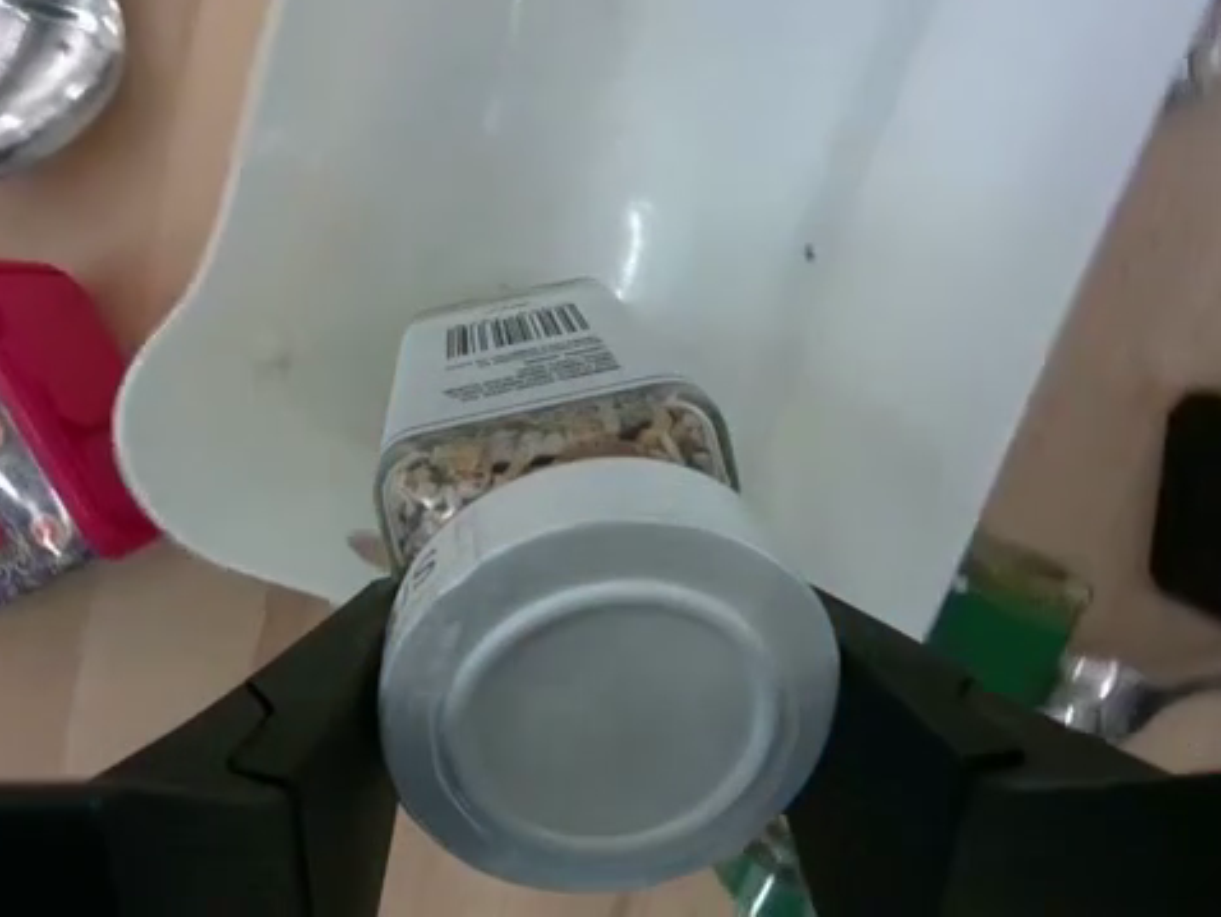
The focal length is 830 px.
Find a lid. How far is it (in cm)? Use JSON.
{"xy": [609, 683], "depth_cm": 7.5}
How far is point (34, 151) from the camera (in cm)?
17.7
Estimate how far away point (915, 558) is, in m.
0.148
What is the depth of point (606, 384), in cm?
10.3
